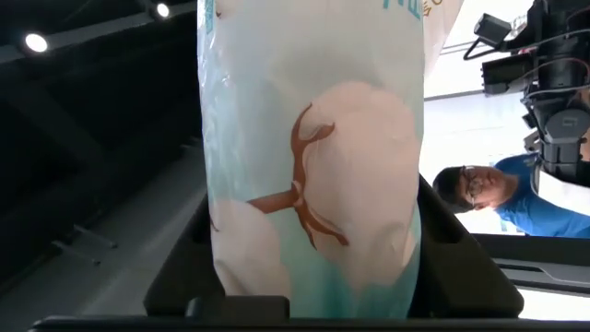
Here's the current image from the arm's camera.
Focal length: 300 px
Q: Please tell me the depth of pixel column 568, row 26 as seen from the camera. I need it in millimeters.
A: Roughly 358 millimeters
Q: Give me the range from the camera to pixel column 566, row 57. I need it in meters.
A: Roughly 0.376 meters
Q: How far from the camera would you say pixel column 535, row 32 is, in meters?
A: Roughly 0.385 meters
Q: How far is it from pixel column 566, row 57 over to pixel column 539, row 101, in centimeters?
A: Roughly 7.0 centimeters
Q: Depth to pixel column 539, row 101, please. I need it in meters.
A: Roughly 0.430 meters
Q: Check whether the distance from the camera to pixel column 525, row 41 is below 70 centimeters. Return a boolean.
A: True
